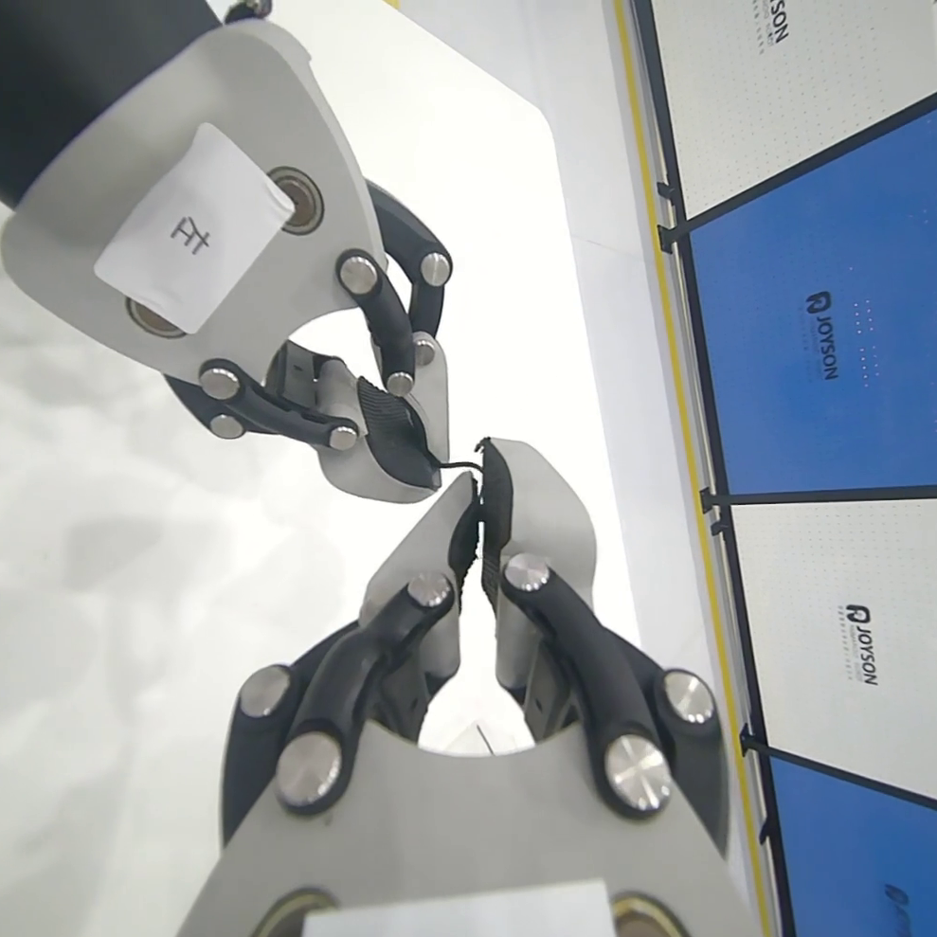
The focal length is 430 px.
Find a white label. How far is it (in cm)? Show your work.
Position in the image: (183, 248)
Edge pixels: (140, 303), (252, 161)
Size in pixels = √((252 − 140)² + (303 − 161)²) = 181 px
Physical size ≈ 3.8 cm
Distance from the camera = focal length × physical size / size in pixels = 430 × 3.8 / 181 = 9.0 cm
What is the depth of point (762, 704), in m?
2.262
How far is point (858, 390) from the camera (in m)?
1.792
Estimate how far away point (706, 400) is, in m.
2.208
